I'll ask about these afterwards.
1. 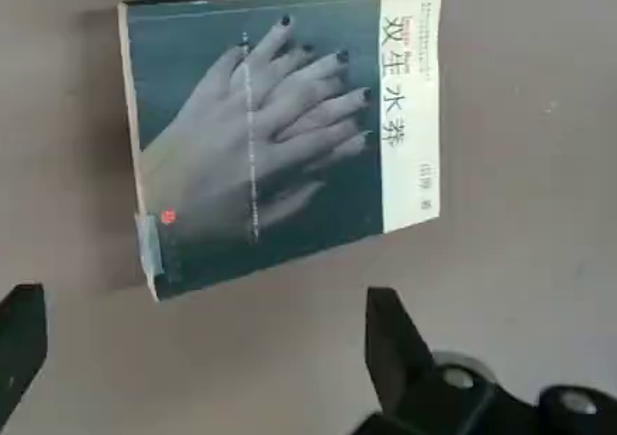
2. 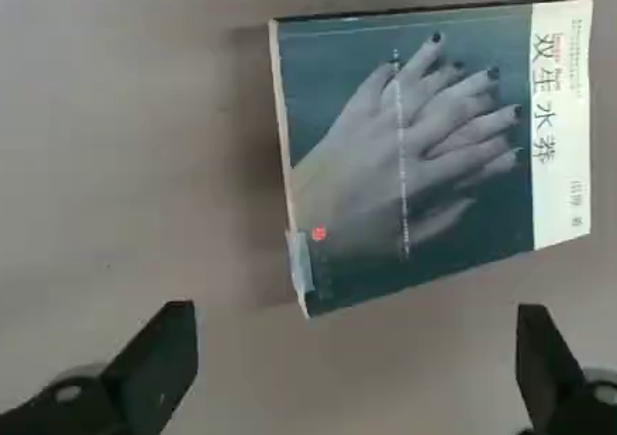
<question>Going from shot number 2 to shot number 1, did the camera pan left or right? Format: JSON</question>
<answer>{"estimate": "right"}</answer>
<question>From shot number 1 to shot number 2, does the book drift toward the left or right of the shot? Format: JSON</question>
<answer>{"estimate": "right"}</answer>
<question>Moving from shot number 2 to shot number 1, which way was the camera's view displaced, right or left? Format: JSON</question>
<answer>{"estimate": "right"}</answer>
